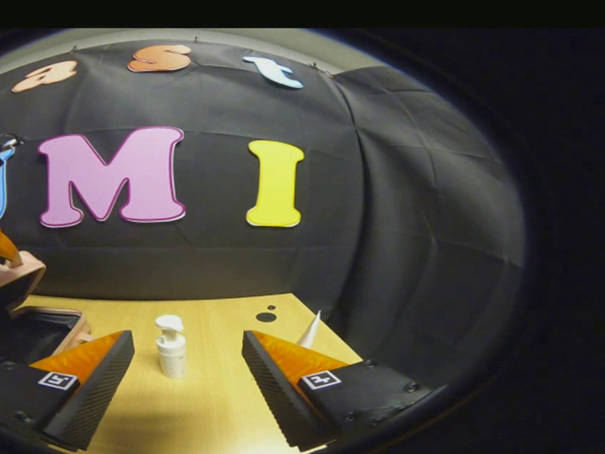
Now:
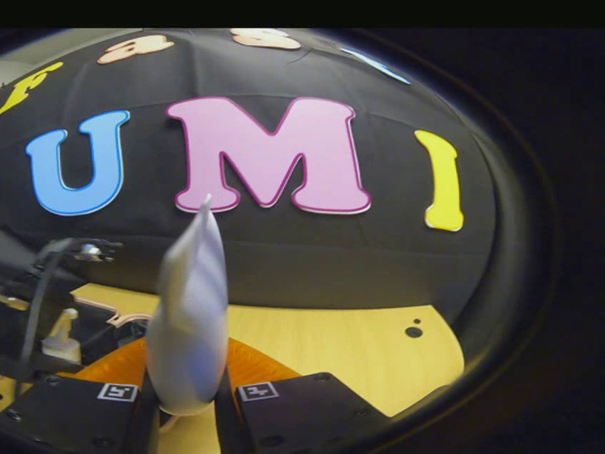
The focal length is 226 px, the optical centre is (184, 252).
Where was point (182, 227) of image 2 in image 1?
[47, 239]
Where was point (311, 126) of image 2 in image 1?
[139, 153]
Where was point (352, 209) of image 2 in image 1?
[169, 218]
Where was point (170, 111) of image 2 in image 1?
[41, 148]
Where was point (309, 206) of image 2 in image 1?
[133, 218]
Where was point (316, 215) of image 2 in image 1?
[141, 224]
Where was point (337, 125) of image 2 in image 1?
[162, 149]
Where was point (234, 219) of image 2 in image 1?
[81, 231]
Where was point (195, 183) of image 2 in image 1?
[52, 206]
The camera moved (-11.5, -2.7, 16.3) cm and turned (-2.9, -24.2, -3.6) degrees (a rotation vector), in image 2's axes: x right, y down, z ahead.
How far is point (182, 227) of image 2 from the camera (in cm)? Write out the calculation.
Same point in image 1: (47, 239)
Lens distortion: too large to triangulate
Depth by eye ≈ 46.4 cm
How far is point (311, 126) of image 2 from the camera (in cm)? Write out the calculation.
Same point in image 1: (139, 153)
Lens distortion: too large to triangulate
Depth by eye ≈ 30.4 cm
